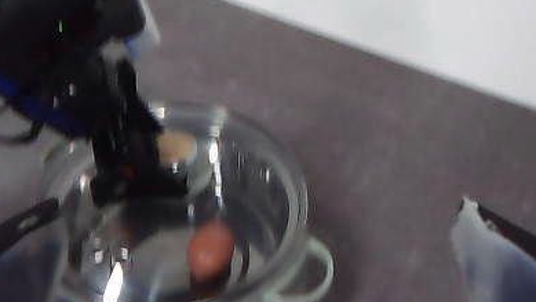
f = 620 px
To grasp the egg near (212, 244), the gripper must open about 4 centimeters.
